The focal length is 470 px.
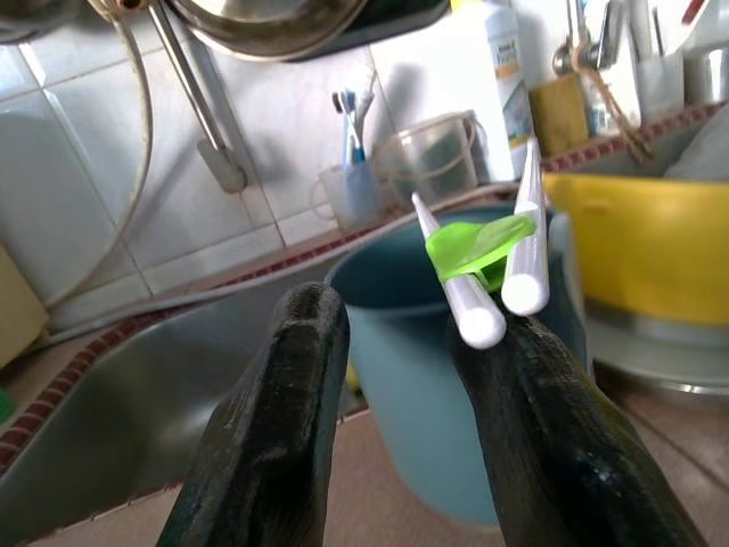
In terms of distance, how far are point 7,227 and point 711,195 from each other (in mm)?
669

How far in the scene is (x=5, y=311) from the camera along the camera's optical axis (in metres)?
0.479

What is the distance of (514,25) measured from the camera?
0.511m

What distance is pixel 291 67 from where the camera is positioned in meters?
0.552

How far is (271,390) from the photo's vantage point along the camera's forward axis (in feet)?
0.208

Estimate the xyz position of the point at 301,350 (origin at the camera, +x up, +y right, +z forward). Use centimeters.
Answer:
(-1.2, -1.0, 7.2)

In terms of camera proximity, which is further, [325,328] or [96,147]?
[96,147]

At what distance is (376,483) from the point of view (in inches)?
7.33

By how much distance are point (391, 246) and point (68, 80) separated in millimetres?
517

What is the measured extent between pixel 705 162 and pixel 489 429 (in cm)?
59.4

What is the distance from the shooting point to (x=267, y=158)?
576 mm

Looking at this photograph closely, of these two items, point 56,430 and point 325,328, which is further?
point 56,430

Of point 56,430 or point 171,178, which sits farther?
point 171,178

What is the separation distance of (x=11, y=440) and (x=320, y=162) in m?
0.418

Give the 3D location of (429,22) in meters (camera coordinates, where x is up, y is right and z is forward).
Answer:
(0.305, 0.077, 0.559)

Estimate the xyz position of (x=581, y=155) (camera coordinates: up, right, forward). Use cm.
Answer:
(14.5, 26.9, 57.3)

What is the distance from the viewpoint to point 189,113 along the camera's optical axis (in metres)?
0.543

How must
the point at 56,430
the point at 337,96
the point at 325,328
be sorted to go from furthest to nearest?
1. the point at 337,96
2. the point at 56,430
3. the point at 325,328

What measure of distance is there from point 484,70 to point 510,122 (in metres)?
0.065

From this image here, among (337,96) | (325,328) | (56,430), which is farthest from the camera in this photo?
(337,96)

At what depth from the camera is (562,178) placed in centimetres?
17.5

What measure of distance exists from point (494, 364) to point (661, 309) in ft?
0.381

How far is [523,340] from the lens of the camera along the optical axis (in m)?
0.076
